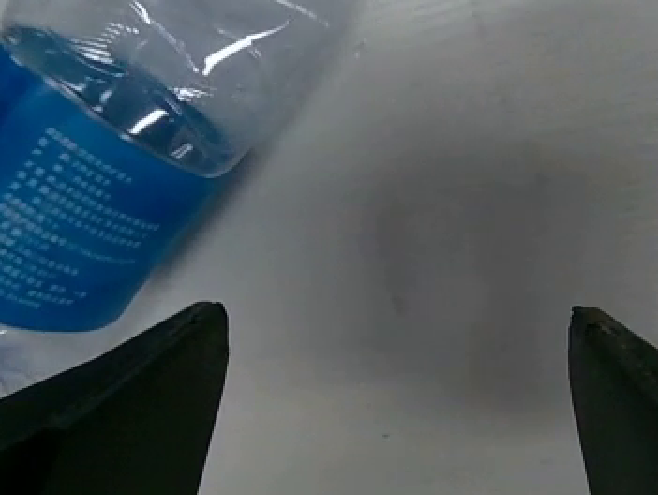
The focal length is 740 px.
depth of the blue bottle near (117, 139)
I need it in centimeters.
~19.0 centimeters
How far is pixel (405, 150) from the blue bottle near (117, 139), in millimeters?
~82 millimeters
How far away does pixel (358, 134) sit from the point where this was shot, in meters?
~0.225 meters
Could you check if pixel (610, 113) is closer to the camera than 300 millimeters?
yep
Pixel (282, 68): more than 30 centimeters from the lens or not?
nope
